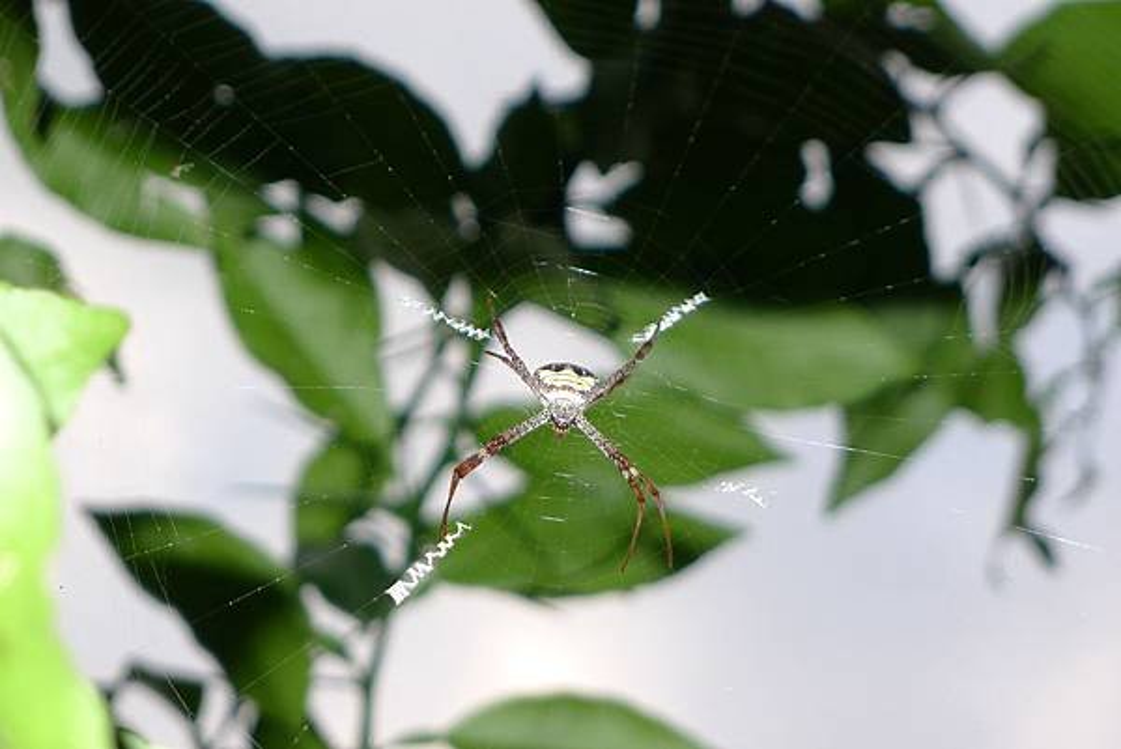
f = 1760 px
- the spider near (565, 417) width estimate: 3.8 centimeters
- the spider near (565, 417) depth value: 27.3 centimeters
